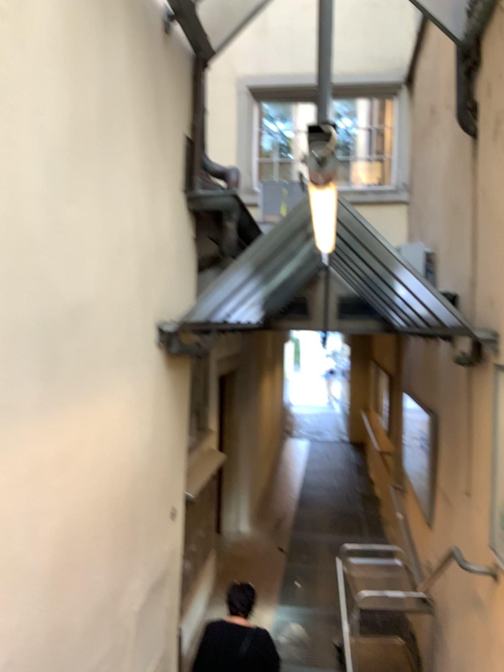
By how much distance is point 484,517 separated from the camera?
2938mm

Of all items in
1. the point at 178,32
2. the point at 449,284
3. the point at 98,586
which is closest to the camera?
the point at 98,586

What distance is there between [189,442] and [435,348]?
6.67 ft

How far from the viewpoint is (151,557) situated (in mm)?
3342

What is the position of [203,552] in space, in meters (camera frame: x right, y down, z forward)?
(-0.42, 1.86, 4.98)

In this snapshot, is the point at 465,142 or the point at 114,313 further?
the point at 465,142

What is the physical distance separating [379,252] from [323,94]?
221 centimetres

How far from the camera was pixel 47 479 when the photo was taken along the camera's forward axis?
2084 millimetres

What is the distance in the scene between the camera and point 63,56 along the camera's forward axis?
2.06 meters

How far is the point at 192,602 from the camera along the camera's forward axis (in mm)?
4365

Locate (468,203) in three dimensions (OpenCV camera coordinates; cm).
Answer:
(132, -81, 350)

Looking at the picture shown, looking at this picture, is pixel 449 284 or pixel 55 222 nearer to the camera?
pixel 55 222

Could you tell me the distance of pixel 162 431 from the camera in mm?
3477

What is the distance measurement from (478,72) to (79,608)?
3.40 m

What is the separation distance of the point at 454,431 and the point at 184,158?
7.94 feet

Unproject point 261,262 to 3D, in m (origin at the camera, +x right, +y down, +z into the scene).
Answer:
(0.06, -0.47, 3.71)

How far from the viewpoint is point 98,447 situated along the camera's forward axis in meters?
2.51

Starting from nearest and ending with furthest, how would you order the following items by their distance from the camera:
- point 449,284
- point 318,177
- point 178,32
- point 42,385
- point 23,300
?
point 318,177, point 23,300, point 42,385, point 178,32, point 449,284

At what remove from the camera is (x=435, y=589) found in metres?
4.01

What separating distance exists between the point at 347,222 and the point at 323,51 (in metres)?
2.25

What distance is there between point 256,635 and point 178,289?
2112 millimetres

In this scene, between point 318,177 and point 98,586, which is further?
point 98,586

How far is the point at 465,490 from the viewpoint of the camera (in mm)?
3302
